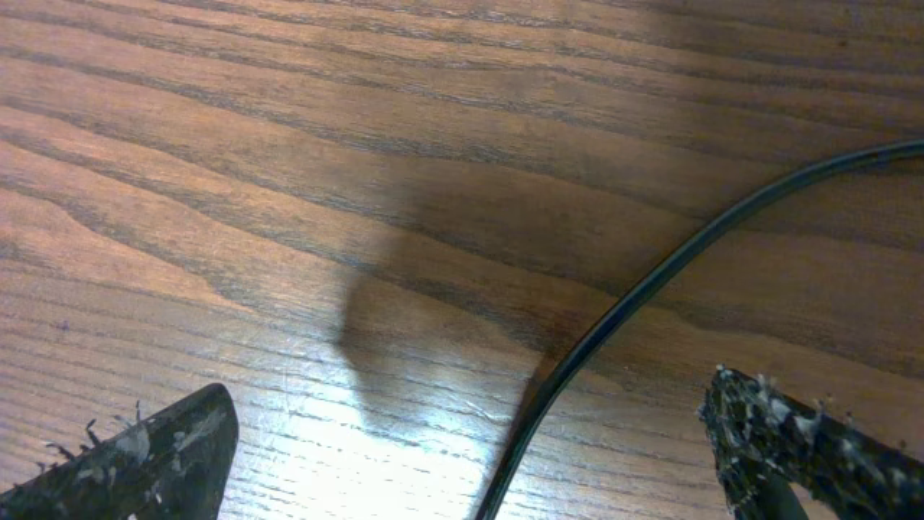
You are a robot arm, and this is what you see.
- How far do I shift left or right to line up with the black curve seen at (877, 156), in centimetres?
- 10.2 centimetres right.
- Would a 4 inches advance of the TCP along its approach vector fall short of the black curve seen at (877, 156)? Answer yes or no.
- no
